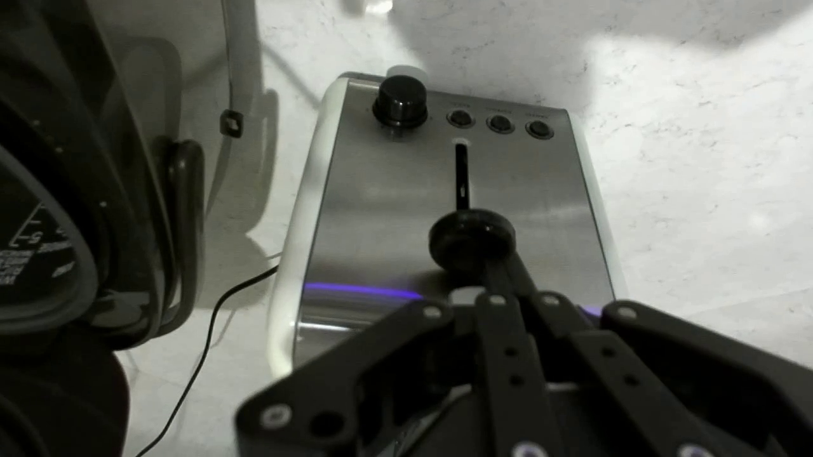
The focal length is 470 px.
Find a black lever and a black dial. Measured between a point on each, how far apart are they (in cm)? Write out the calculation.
Black lever: at (469, 238), depth: about 16.6 cm
Black dial: at (401, 102), depth: about 23.6 cm
Gap across the image: about 7.2 cm
Depth gap = 23.6 - 16.6 = 7.0 cm
Distance = sqrt(gap across the image^2 + depth gap^2) = sqrt(7.2^2 + 7.0^2) = 10.0 cm
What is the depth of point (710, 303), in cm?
48.9
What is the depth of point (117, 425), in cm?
24.6
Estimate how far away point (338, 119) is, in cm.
24.3
